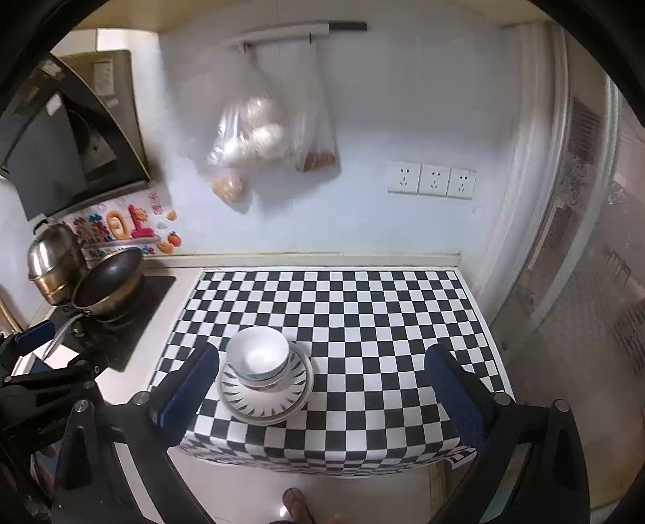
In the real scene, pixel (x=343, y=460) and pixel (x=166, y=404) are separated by 42.7 cm, point to point.
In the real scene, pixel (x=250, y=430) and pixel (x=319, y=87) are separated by 68.2 cm, point to point.
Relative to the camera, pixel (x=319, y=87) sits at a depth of 41.1 cm.
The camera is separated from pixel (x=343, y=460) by 35.7 cm.
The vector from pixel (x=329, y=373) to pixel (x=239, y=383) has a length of 18.0 cm.
